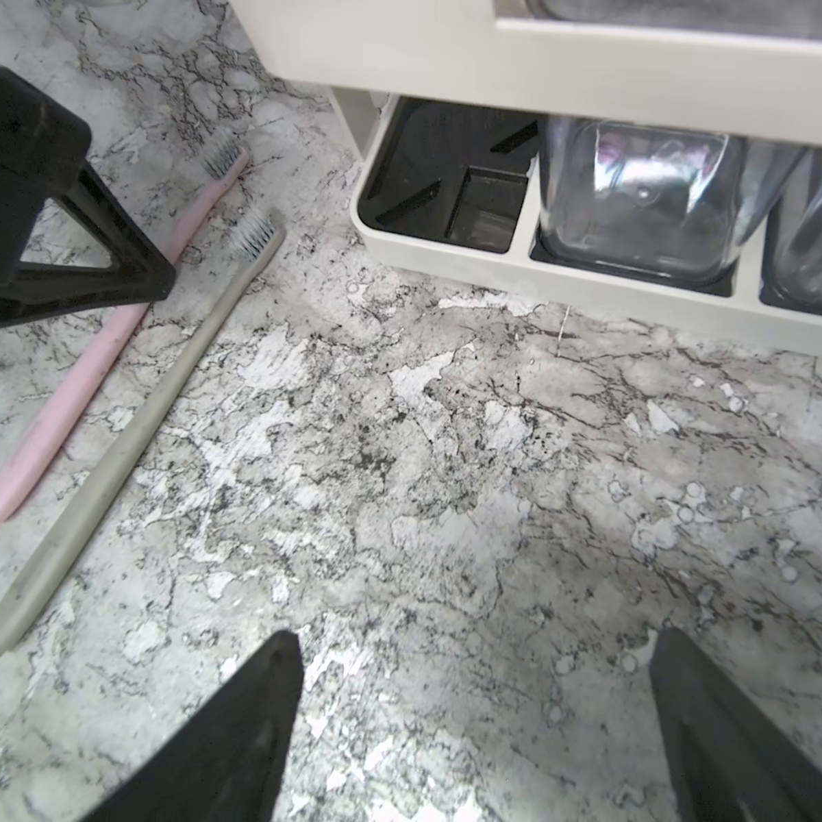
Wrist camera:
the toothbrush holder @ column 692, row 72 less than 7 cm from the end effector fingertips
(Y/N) N
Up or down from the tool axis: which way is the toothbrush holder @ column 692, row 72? up
